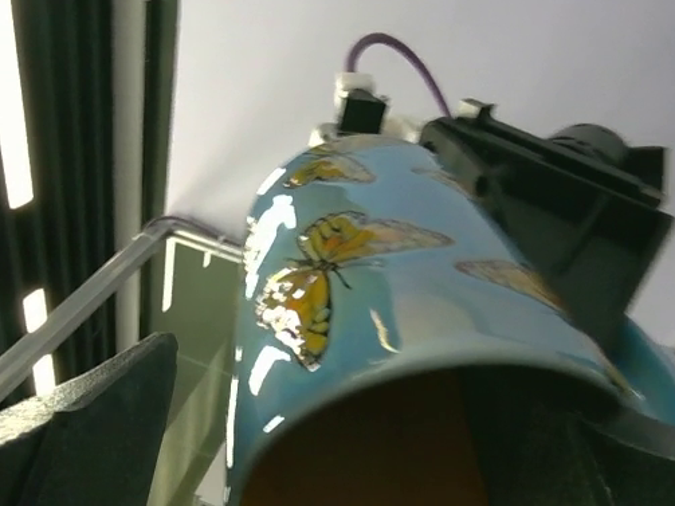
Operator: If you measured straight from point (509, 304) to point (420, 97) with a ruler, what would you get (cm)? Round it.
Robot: about 73 centimetres
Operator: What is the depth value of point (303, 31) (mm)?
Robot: about 779 millimetres
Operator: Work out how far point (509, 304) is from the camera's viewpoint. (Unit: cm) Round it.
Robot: about 10 centimetres
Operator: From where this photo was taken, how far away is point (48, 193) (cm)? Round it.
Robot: about 239 centimetres
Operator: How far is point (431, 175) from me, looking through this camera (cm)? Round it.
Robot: about 15 centimetres
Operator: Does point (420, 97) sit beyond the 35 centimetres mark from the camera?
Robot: yep
